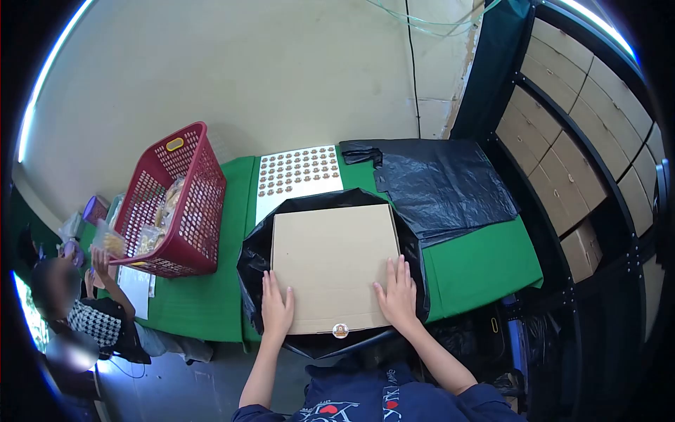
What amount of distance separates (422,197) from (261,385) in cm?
81.4

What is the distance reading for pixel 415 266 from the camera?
49.6cm

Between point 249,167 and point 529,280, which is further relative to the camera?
point 249,167

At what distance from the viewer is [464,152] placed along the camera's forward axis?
972 millimetres

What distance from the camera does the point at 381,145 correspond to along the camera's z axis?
96.0 centimetres

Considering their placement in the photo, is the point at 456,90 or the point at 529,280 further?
the point at 456,90

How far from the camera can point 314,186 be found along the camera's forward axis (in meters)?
0.865

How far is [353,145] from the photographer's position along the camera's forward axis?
3.178 ft

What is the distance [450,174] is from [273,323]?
35.37 inches

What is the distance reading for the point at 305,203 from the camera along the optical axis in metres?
0.626

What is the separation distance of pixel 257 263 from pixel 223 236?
31.2cm

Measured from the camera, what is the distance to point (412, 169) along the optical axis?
884mm

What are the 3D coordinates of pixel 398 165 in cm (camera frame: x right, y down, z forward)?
(24.9, -21.0, 89.4)

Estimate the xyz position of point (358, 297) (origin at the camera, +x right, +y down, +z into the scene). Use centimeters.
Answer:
(3.8, 18.3, 44.7)

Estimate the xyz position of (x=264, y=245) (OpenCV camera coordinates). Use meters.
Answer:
(-0.206, 0.083, 0.552)

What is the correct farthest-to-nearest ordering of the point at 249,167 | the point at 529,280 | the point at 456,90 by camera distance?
1. the point at 249,167
2. the point at 456,90
3. the point at 529,280

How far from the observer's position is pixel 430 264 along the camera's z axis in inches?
26.73

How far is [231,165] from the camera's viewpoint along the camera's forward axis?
3.183 ft

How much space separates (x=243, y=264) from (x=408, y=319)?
1.461 ft

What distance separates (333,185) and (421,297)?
1.863 ft

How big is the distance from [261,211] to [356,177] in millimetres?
410

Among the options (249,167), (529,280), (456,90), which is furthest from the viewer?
(249,167)
